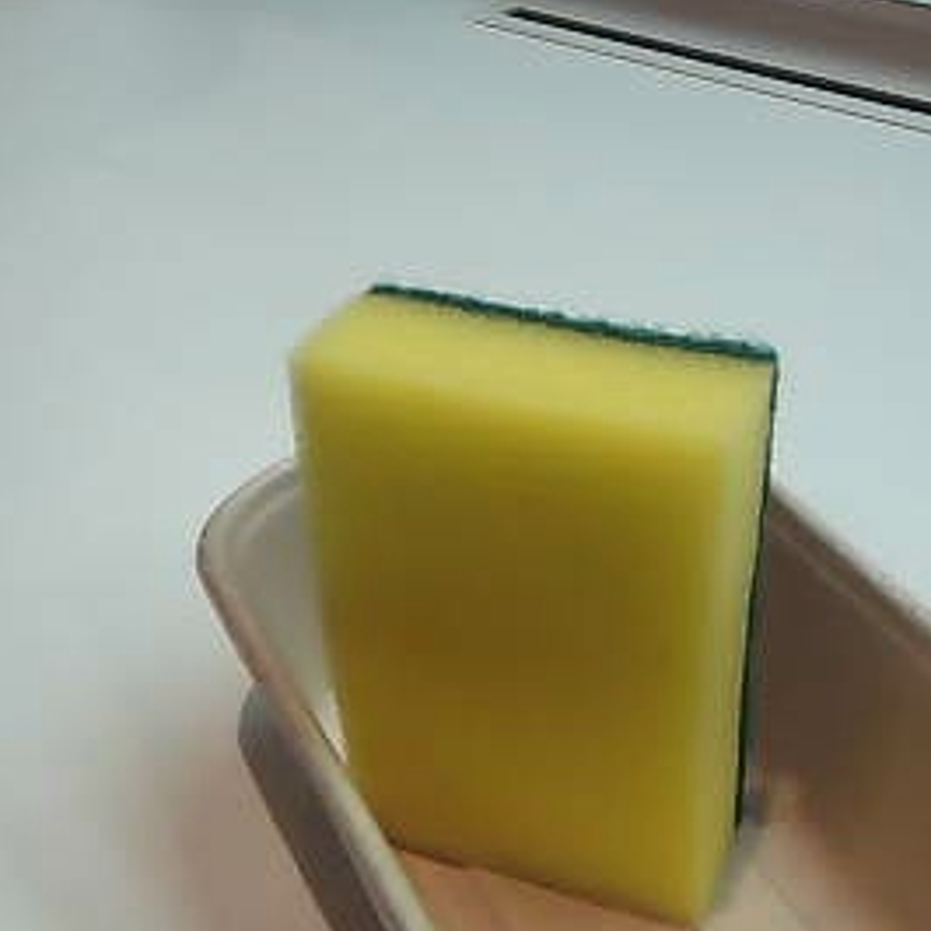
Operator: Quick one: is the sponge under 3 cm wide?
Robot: No
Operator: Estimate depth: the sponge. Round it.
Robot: 24 cm
